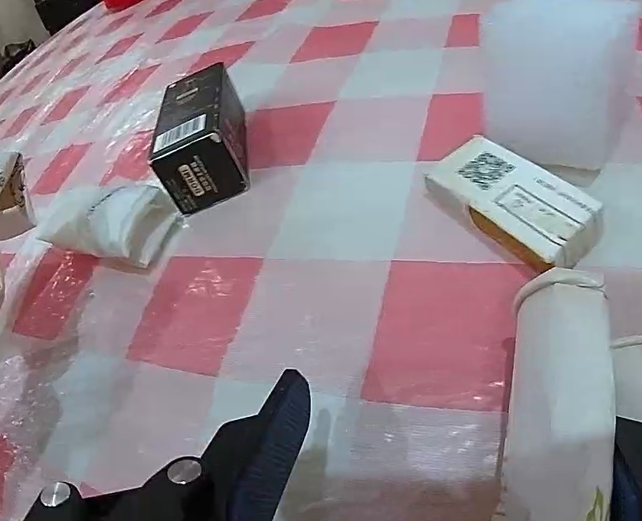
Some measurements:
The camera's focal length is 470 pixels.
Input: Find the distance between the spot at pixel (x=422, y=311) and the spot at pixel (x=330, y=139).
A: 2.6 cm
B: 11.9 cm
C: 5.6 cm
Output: B
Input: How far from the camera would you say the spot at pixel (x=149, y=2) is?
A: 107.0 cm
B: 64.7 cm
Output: B
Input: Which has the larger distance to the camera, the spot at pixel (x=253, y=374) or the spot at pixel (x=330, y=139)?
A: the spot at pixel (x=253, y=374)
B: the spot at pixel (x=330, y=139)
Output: B
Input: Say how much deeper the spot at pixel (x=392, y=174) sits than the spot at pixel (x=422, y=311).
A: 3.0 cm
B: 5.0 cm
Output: B
